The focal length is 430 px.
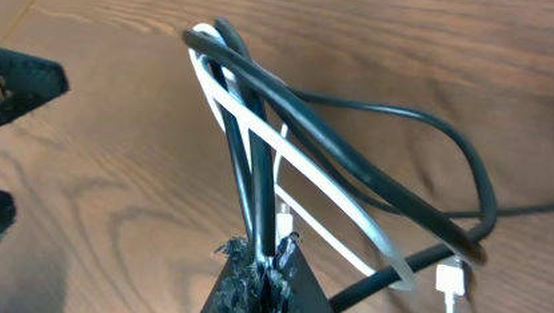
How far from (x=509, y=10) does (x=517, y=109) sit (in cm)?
8.3

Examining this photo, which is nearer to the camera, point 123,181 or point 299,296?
point 299,296

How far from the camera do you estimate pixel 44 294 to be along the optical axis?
0.436 meters

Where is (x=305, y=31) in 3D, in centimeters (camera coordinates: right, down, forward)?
(2.6, -11.9, 40.7)

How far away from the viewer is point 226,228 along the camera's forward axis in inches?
14.15

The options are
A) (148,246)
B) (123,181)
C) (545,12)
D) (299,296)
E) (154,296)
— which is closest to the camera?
(299,296)

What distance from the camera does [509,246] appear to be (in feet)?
0.840

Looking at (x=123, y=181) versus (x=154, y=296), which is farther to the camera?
(x=123, y=181)

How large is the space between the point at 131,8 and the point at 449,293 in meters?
0.542

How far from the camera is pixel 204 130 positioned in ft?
1.373

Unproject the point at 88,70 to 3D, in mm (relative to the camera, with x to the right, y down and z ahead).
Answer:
(-264, -120, 586)

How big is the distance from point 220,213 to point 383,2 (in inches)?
9.09

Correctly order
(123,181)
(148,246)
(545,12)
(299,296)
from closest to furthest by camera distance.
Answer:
1. (299,296)
2. (545,12)
3. (148,246)
4. (123,181)

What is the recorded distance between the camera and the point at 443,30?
0.334 m

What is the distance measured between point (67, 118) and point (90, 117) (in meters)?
0.052

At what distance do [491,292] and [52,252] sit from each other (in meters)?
0.415

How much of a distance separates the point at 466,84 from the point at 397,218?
4.20 inches

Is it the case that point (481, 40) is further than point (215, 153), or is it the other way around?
point (215, 153)

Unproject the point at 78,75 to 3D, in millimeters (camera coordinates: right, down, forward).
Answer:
(-283, -115, 594)

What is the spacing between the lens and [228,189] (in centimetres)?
37.5

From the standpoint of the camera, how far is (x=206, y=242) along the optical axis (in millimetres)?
363

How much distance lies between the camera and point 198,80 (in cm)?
45.6

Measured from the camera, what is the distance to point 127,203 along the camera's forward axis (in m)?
0.429
